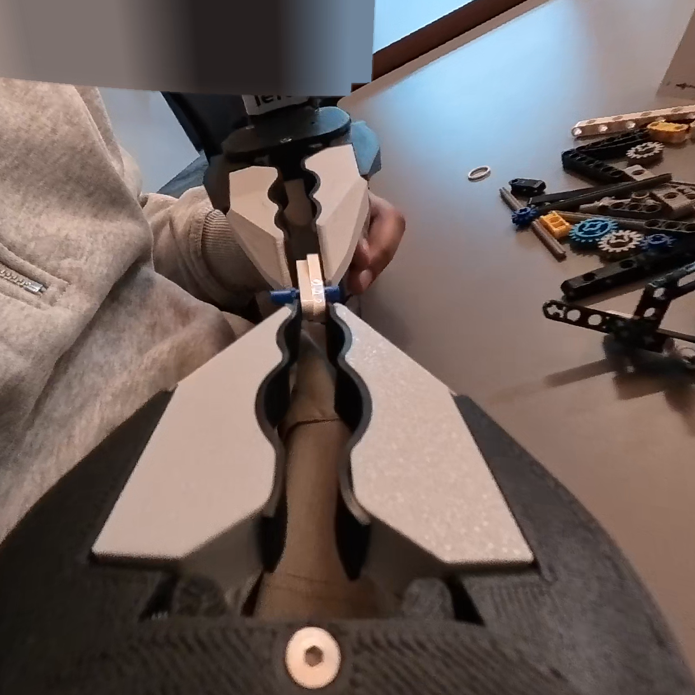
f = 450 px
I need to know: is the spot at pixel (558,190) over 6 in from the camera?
Yes
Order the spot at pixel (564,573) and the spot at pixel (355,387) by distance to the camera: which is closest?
The spot at pixel (564,573)
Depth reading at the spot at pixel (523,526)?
2.8 in
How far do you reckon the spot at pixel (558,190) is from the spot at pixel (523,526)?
10.9 in
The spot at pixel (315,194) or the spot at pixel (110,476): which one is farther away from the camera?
The spot at pixel (315,194)
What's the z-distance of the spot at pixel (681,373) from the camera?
7.0 in
